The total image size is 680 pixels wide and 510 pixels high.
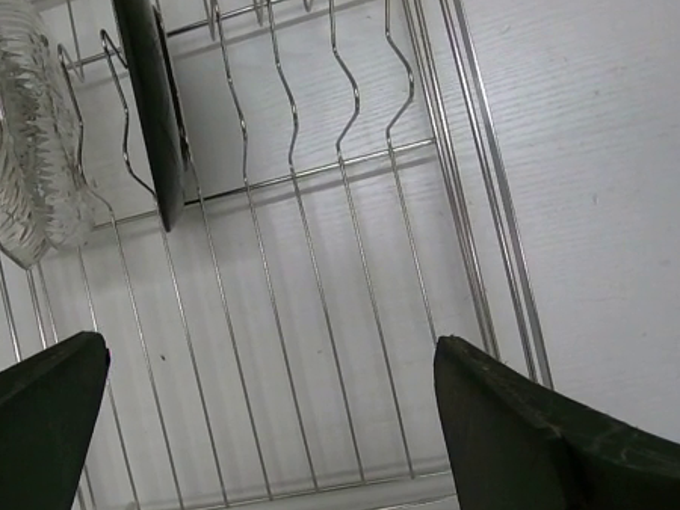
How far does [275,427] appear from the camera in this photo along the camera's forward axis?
38.6cm

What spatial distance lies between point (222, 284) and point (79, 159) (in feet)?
0.404

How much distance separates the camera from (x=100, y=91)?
401 millimetres

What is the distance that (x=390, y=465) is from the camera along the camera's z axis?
0.379 metres

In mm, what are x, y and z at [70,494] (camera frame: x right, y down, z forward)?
(-58, 52, 121)

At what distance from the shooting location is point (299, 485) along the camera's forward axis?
0.384 metres

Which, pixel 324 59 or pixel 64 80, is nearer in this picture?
pixel 64 80

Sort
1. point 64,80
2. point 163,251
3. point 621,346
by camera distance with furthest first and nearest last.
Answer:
point 163,251 → point 621,346 → point 64,80

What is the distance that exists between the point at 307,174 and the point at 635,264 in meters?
0.205

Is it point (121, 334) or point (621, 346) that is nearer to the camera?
point (621, 346)

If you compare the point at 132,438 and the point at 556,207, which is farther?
the point at 132,438

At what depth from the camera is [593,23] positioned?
1.218ft

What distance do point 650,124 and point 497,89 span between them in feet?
0.295

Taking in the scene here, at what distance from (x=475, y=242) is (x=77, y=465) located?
293 mm

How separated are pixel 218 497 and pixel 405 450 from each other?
5.14 inches

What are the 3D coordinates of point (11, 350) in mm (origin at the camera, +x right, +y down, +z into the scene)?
(-238, 69, 406)

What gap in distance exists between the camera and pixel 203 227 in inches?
15.47

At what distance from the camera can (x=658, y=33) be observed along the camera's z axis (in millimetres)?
368

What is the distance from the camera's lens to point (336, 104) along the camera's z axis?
0.385m

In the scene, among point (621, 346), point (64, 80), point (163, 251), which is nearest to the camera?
point (64, 80)

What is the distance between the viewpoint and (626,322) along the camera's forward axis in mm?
367

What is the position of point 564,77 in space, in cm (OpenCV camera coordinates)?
(13.4, -10.6, 37.2)

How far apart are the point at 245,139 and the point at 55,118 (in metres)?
0.125
